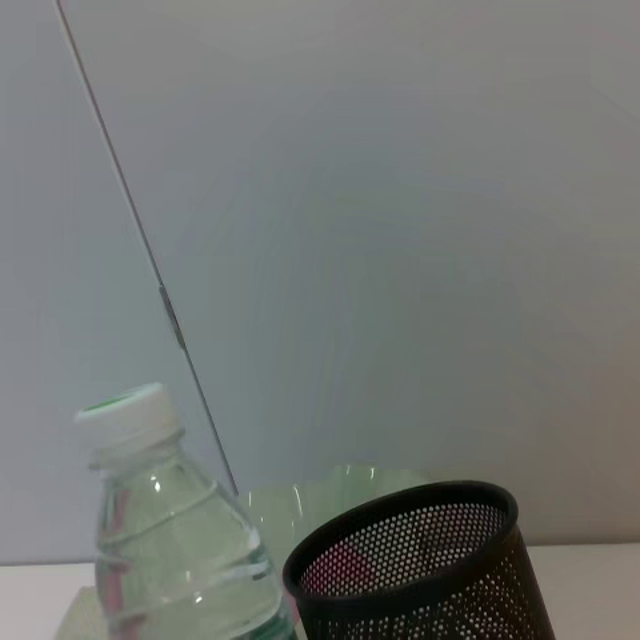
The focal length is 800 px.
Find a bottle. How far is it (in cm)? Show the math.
Position in the image: (168, 535)
Edge pixels: (96, 543), (239, 506)
Size in the image = √((239 − 96)² + (543 − 506)²) = 148 px
Actual size ≈ 4.8 cm
Distance from the camera = focal length × actual size ÷ size in the image = 800 × 4.8 ÷ 148 = 25.9 cm
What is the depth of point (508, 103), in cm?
40.7
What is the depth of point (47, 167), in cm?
60.1
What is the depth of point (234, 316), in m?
0.55
